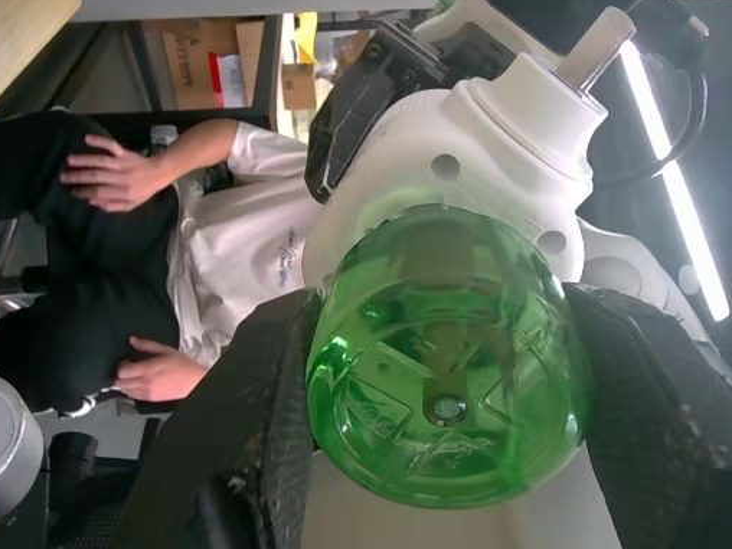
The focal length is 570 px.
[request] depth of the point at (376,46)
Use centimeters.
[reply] 17.1 cm
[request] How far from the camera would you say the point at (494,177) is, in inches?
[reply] 4.3 in
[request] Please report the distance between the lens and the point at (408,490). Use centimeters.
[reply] 9.0 cm
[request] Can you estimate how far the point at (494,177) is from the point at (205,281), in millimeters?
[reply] 975 mm
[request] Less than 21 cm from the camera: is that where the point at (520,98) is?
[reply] yes
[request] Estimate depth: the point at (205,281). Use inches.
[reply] 40.7 in
